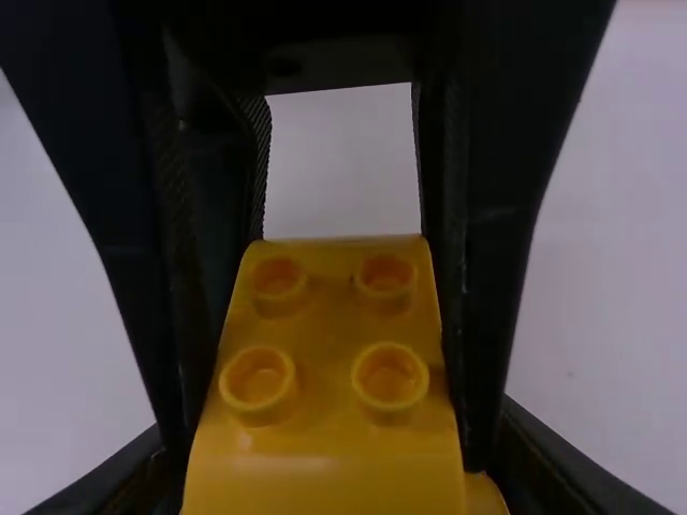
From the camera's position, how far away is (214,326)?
0.07 metres

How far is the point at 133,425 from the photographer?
0.375ft

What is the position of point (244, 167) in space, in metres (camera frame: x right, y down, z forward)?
(-0.022, -0.021, 0.094)

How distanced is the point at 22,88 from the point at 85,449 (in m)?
0.10

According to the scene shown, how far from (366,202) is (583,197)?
86 millimetres

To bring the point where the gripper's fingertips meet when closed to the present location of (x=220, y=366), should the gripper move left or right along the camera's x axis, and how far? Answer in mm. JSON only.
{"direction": "left", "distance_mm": 19}

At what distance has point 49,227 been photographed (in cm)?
17.7

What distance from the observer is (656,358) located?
0.12 m

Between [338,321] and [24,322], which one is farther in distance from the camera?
[24,322]

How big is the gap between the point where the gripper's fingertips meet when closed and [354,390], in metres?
0.05

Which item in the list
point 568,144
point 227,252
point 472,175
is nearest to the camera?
point 472,175

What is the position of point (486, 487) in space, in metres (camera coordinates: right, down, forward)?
(0.022, 0.035, 0.064)

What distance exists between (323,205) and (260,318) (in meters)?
0.12

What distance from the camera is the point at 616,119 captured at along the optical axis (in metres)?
0.20

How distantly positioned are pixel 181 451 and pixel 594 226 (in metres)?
0.15

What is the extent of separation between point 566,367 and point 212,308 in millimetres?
98

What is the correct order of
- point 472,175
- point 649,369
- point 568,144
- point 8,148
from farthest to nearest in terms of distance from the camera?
point 8,148, point 568,144, point 649,369, point 472,175

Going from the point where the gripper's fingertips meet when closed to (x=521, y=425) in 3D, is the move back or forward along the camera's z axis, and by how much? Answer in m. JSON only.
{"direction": "back", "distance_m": 0.021}

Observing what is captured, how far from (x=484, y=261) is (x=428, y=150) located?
1.69 inches

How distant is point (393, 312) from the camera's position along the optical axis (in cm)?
6.2

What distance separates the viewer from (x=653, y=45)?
25.9cm

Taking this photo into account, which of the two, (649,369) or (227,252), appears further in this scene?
(649,369)

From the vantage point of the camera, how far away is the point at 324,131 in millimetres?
214

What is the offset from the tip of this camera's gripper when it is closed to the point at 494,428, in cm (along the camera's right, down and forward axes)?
(2.1, -1.1, -3.5)

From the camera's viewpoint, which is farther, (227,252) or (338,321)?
(227,252)

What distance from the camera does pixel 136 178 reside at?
48 millimetres

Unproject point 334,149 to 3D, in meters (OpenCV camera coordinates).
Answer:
(-0.005, -0.054, 0.202)
